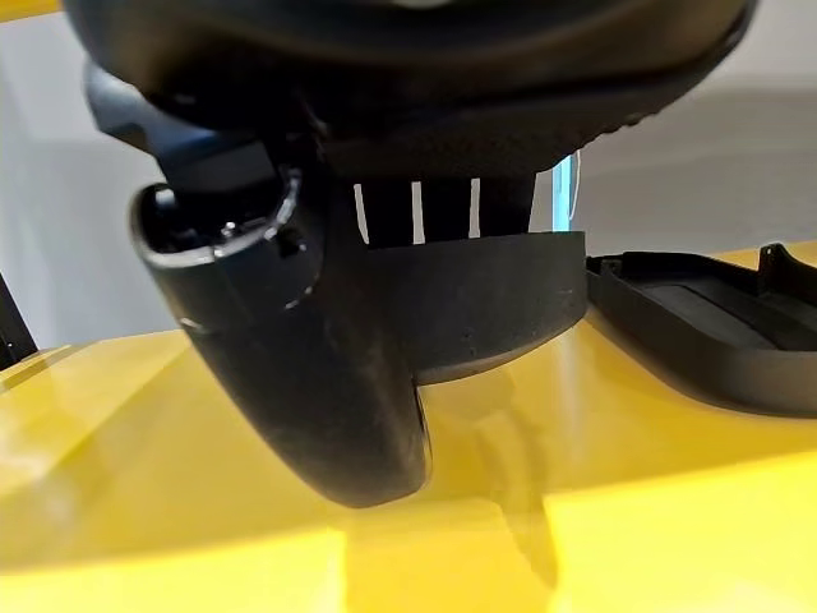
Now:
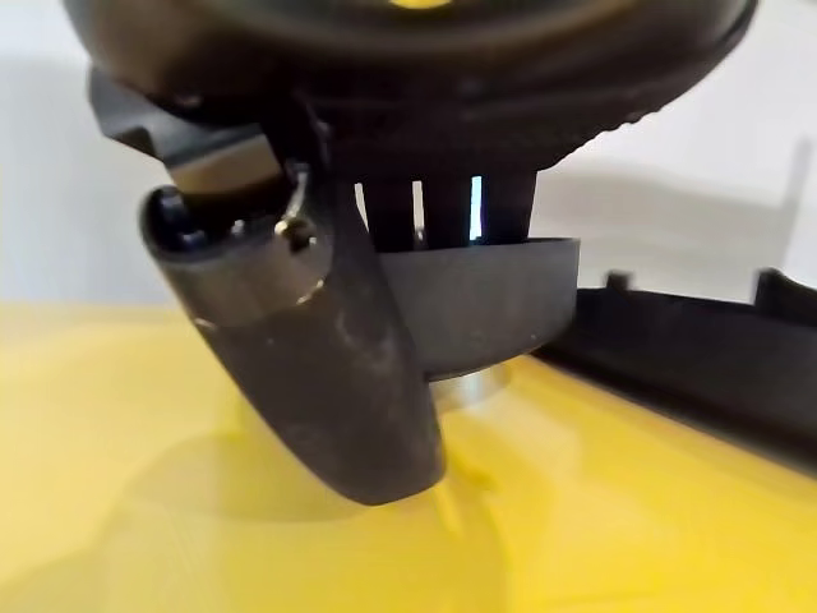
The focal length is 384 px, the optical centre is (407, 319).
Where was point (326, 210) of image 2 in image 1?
on the gripper
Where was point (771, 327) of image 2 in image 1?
moved
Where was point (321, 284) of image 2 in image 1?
moved
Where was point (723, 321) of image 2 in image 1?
moved
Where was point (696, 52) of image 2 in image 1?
on the gripper
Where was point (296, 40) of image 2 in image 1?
on the gripper
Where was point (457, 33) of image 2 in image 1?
on the gripper
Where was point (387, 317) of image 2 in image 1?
on the gripper
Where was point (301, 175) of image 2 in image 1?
on the gripper
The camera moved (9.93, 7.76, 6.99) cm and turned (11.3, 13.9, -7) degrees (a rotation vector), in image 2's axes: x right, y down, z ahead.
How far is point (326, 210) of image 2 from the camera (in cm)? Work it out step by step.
Same point in image 1: it moves with the camera, so can't triangulate
Estimated depth ≈ 5.4 cm
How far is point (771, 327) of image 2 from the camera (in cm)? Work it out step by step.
Same point in image 1: it moved, so can't triangulate
Estimated depth ≈ 13.3 cm
